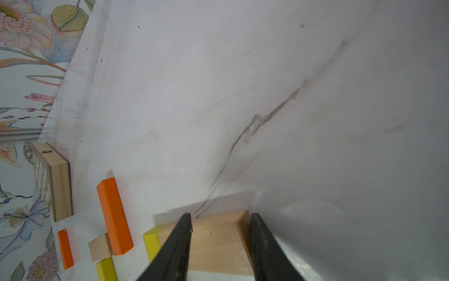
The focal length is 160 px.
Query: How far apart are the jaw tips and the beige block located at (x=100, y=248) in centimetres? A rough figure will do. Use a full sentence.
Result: Right now, the beige block located at (x=100, y=248) is 24 centimetres from the gripper tips.
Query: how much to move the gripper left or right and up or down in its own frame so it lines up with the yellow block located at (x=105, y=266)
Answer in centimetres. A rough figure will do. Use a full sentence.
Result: The in-plane displacement from the gripper axis to the yellow block located at (x=105, y=266) amounts to 17 centimetres to the left and 18 centimetres down.
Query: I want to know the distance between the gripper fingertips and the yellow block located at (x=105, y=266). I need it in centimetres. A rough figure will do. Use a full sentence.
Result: Measured from the fingertips, the yellow block located at (x=105, y=266) is 25 centimetres away.
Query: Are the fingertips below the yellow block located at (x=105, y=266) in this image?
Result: No.
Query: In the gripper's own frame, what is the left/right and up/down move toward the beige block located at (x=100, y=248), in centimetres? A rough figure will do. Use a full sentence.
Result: In the tool frame, pointing the fingers straight at the beige block located at (x=100, y=248) calls for a shift of 17 centimetres to the left and 15 centimetres down.
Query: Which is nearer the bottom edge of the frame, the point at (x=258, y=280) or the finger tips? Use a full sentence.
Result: The point at (x=258, y=280) is nearer the bottom of the frame than the finger tips.
